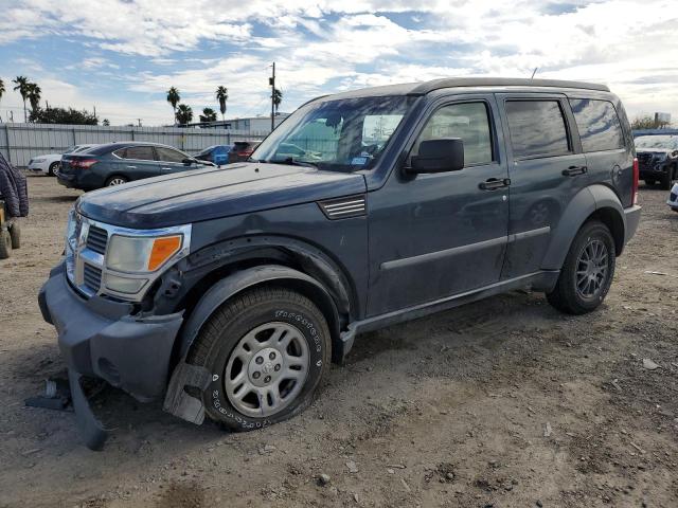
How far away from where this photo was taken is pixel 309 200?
3.12 meters

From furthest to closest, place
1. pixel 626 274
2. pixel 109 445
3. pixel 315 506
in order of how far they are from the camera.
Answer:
pixel 626 274 > pixel 109 445 > pixel 315 506

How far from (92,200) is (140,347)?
1.07 m

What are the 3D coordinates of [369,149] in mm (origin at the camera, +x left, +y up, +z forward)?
(-195, 673, 3566)

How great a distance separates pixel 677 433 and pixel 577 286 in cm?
194

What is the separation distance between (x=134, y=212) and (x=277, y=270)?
0.79m

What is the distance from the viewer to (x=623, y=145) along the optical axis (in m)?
5.05

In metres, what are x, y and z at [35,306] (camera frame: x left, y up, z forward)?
(2.82, -0.49, 5.14)

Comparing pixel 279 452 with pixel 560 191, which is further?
pixel 560 191

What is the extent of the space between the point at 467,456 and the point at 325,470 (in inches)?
29.1

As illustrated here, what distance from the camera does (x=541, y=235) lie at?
4.36 metres

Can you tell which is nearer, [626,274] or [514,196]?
[514,196]

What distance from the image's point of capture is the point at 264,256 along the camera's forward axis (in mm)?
3053

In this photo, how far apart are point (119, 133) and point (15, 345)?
29.8m

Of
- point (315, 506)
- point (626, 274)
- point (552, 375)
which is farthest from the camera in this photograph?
point (626, 274)

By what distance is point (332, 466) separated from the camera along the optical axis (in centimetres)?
278

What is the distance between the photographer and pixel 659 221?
34.7ft

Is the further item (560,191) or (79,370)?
(560,191)

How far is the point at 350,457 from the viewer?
9.33ft

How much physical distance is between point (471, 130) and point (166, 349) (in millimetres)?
2561

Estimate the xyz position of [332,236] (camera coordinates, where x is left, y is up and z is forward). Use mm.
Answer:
(40, 101, 3201)

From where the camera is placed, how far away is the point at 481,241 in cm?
392

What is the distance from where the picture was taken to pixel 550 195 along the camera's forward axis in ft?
14.3
